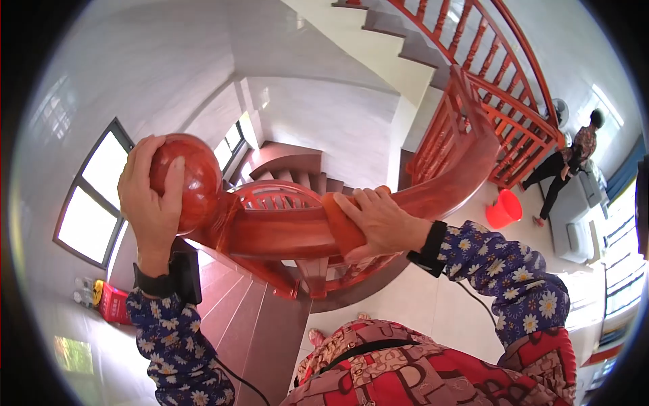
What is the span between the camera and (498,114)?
3.801ft

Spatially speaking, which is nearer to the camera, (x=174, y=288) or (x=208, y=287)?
(x=174, y=288)

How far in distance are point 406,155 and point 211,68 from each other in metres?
2.621

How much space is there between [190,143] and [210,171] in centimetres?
4.6

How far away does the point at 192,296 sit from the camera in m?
0.200

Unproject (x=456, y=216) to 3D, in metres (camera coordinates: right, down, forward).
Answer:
(0.975, 0.071, 1.480)

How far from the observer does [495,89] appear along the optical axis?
0.971m

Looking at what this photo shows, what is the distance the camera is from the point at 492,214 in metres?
1.433

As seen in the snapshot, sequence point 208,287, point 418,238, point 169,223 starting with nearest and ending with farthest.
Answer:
point 169,223 < point 418,238 < point 208,287

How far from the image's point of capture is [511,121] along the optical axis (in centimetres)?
113.8

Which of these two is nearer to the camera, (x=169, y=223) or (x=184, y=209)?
(x=169, y=223)

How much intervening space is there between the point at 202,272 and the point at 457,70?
9.026 ft

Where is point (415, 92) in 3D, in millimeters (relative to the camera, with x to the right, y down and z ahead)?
(589, -841, 1277)

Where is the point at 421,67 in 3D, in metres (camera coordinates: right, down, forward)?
(0.583, -0.943, 1.081)

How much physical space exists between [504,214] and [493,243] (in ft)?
5.496

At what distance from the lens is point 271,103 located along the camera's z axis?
354.0 cm

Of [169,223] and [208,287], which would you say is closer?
[169,223]

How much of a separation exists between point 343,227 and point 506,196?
68.44 inches

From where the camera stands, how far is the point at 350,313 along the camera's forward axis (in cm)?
113.5

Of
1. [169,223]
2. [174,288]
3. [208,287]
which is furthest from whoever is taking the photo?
[208,287]

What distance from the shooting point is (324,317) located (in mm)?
1129

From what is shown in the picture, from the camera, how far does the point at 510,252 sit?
208 mm

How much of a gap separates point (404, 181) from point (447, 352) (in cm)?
151.3
